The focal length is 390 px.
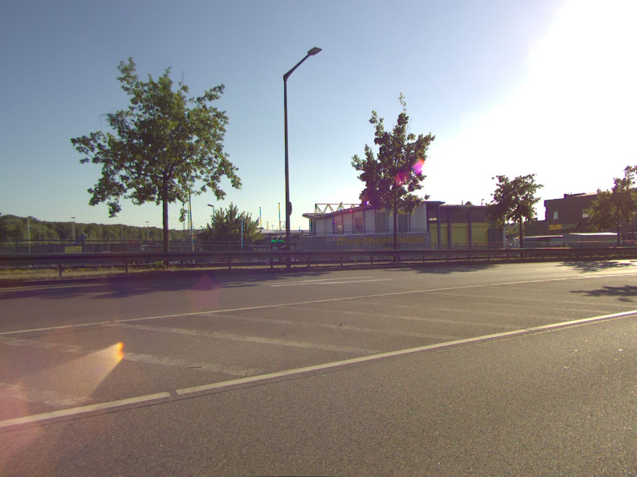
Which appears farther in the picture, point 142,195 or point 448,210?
point 448,210

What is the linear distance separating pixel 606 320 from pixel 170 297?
8.91m

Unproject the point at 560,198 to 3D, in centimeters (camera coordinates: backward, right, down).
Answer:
(-5411, 3208, -511)

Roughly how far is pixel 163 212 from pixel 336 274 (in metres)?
6.92

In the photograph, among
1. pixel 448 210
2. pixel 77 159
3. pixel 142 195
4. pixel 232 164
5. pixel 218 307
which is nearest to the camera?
pixel 218 307

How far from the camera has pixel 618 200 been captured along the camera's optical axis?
34258 millimetres

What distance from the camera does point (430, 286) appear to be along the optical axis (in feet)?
39.3

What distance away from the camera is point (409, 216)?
41.2m

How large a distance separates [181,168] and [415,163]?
1152cm

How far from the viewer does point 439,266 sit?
63.9 ft

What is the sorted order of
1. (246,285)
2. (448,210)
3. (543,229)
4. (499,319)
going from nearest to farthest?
(499,319), (246,285), (448,210), (543,229)

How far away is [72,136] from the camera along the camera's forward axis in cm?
1319

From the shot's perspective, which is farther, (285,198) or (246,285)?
(285,198)

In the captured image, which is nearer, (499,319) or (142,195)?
(499,319)

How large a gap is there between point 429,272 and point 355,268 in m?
3.14

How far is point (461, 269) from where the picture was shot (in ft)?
60.7

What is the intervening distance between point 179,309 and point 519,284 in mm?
10789

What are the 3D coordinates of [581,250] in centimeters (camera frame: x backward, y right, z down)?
(-3688, 2374, 103)

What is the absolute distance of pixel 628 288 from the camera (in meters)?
12.6

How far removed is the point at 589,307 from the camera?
8.94m

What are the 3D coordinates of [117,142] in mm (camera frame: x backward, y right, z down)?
(-14496, -7649, -3505)

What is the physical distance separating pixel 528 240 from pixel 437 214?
10.4 meters

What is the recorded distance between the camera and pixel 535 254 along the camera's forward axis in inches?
1103
